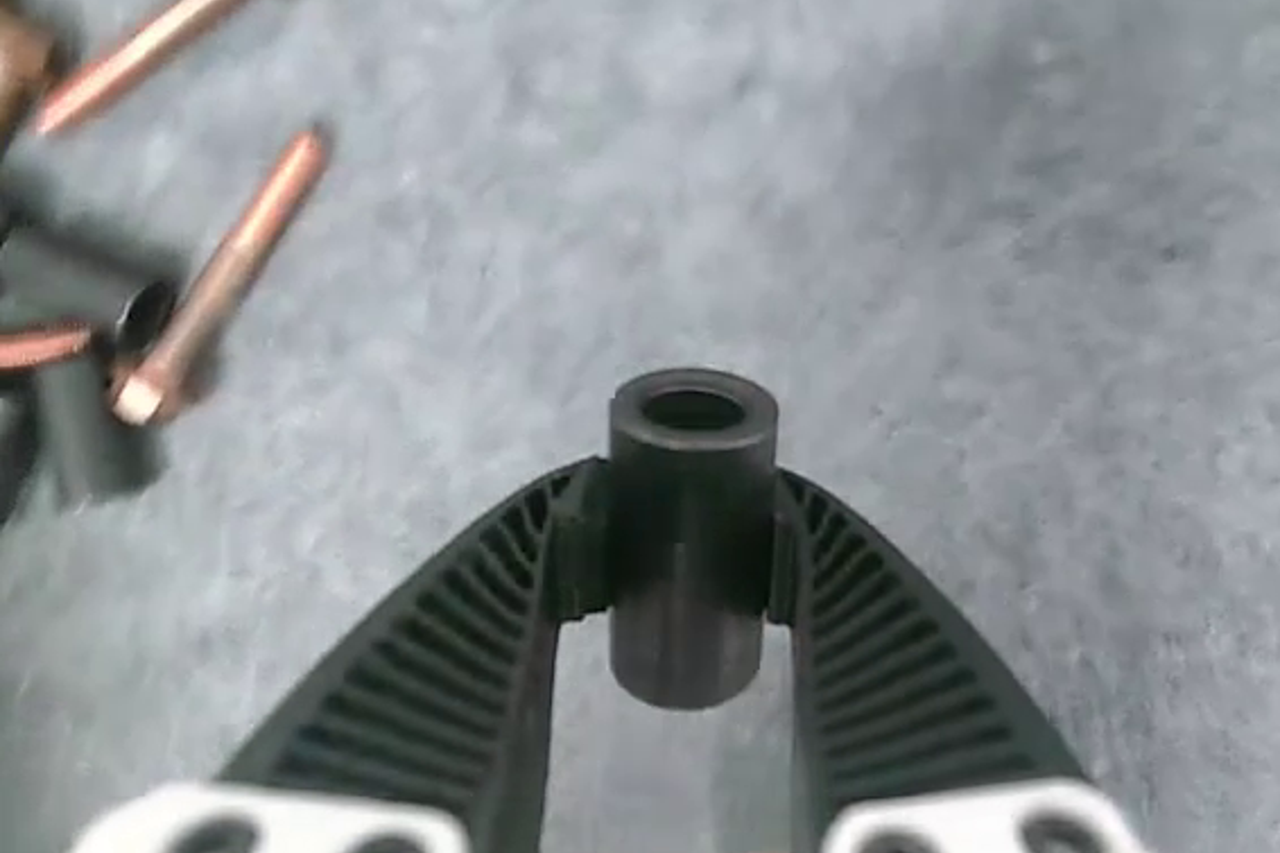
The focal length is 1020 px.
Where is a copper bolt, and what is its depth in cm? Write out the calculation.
Location: (148, 394)
Edges: (130, 421), (326, 148)
Apparent size = √((326 − 130)² + (421 − 148)²) = 336 px
True size ≈ 7.7 cm
Distance from the camera = focal length × true size / apparent size = 1020 × 7.7 / 336 = 23.4 cm
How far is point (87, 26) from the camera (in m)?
0.249
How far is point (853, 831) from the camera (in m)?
0.075
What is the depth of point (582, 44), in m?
0.245
